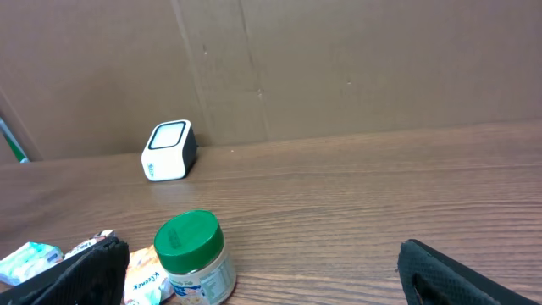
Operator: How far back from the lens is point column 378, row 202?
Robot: 38.6 centimetres.
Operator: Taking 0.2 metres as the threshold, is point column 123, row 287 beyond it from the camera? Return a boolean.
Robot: False
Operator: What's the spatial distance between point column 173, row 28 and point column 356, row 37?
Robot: 38.0 centimetres.
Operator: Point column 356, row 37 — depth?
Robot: 52.1 centimetres.
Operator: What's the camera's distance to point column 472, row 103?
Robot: 53.2 centimetres.
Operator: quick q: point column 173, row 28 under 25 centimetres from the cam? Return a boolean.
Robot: False
